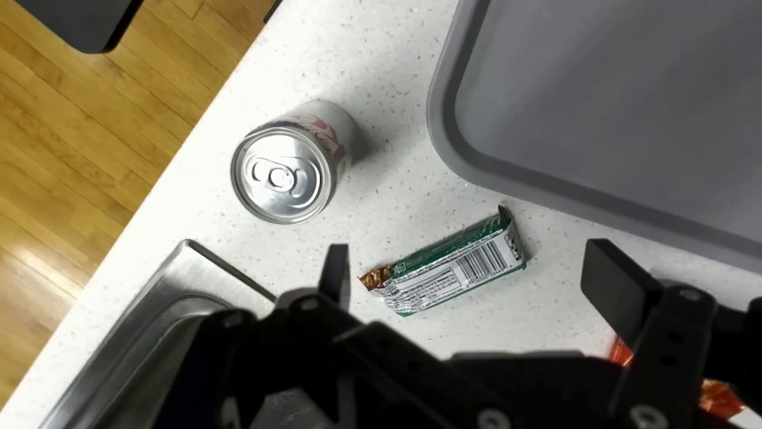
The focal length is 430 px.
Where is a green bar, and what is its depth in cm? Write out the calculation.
Pixel: (453, 268)
Edge pixels: (384, 301), (518, 232)
Apparent size = √((518 - 384)² + (301 - 232)²) = 151 px
Real size ≈ 12.0 cm
Distance = focal length × real size / apparent size = 430 × 12.0 / 151 = 34.2 cm
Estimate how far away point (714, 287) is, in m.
0.340
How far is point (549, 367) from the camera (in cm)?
9.0
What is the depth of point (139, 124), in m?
1.265
